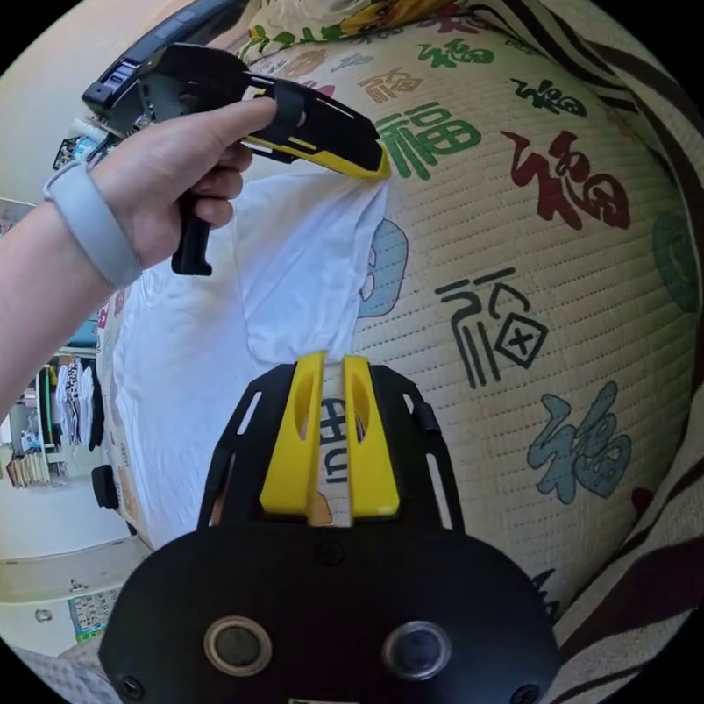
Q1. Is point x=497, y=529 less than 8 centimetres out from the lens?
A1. No

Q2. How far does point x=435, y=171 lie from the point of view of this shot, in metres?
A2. 0.187 metres

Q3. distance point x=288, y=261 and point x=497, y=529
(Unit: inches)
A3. 11.8 inches

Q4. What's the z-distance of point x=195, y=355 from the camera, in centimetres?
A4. 29.1 centimetres

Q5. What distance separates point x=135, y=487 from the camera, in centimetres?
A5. 44.2 centimetres

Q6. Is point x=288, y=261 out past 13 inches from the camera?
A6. No

